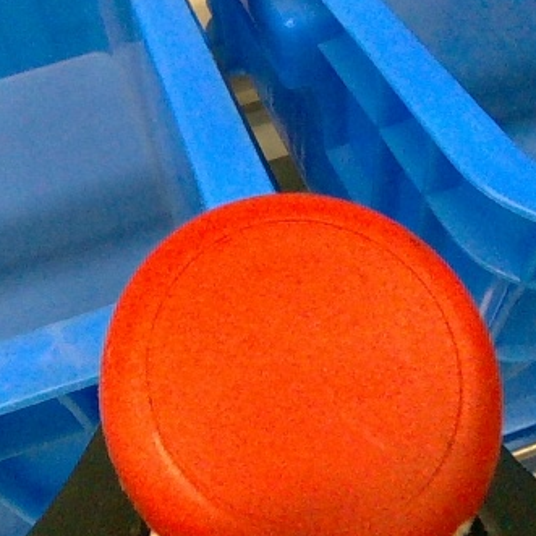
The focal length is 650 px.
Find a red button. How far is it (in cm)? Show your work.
Pixel: (305, 387)
Opposite edges: (101, 382), (501, 382)
Size in pixels = 501 − 101 = 400 px
Physical size ≈ 3.8 cm
Depth = focal length × physical size / size in pixels = 650 × 3.8 / 400 = 6.2 cm
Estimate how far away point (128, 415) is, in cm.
6.1
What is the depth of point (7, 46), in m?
0.411
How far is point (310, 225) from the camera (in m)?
0.066
